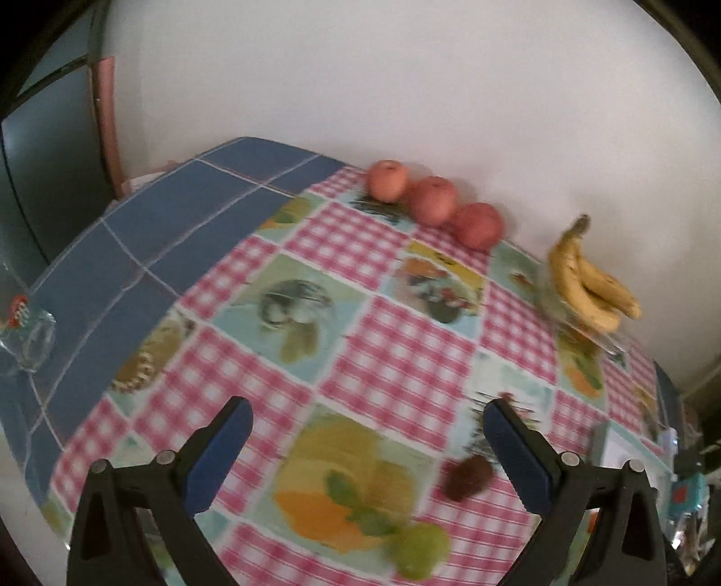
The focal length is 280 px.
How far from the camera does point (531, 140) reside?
0.299 m

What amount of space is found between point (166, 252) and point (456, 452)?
376 mm

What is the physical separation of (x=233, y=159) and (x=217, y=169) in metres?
0.044

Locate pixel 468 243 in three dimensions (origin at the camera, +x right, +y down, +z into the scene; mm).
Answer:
(148, -106, 367)

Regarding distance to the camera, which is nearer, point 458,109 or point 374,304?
point 374,304

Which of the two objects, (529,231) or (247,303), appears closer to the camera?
(247,303)

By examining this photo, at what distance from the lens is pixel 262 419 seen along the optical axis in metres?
0.197

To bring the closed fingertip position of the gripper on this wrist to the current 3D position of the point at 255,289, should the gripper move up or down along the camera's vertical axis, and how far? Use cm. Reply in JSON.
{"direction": "up", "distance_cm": 6.3}

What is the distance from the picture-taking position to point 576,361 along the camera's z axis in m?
0.299

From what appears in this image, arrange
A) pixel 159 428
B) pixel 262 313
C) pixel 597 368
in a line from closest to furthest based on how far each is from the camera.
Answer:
pixel 159 428 → pixel 262 313 → pixel 597 368

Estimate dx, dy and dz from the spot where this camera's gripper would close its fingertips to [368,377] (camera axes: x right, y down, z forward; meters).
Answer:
(0.003, 0.018, 0.108)

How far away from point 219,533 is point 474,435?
0.761 feet

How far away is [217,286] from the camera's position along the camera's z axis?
10.02 inches

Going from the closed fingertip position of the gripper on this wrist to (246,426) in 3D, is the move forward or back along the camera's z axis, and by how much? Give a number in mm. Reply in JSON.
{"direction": "back", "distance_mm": 34}

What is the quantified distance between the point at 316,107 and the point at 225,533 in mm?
606

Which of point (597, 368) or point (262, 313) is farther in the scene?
point (597, 368)

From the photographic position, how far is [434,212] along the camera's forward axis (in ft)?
1.178

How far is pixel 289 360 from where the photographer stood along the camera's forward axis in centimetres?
23.1

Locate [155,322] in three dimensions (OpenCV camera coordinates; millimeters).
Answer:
(-205, 6, 215)

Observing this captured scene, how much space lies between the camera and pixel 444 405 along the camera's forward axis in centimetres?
23.7

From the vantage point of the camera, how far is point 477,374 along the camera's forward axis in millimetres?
260

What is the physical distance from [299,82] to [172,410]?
550 mm

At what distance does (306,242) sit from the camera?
31.2 centimetres

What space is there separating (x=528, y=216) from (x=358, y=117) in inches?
13.29

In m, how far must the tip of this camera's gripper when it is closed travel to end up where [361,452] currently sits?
0.100

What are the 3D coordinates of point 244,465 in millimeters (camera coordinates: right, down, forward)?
(-91, 112, 172)

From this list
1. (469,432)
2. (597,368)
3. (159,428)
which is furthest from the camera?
(597,368)
